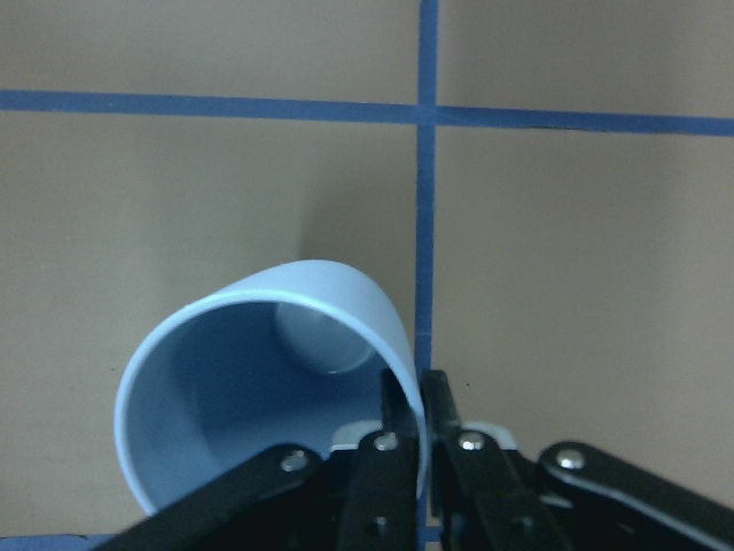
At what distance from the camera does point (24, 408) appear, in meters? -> 0.284
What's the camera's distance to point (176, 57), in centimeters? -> 26.2
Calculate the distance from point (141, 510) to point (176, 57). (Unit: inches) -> 9.5
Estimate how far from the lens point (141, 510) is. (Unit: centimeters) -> 29.8
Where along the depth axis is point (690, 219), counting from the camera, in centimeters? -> 29.6
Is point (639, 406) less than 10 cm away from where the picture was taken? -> no
